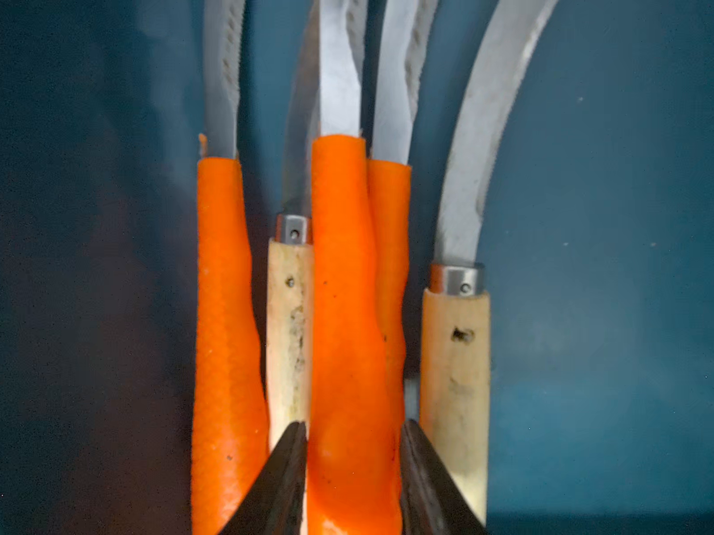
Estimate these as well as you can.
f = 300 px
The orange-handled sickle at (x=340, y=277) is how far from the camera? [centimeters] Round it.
8 cm
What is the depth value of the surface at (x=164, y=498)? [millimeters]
96 mm
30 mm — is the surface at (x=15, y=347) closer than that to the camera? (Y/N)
N
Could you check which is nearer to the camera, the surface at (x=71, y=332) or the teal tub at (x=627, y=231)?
the surface at (x=71, y=332)
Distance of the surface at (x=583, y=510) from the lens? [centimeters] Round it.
12 cm
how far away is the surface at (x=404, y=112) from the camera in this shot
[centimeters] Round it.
9 cm
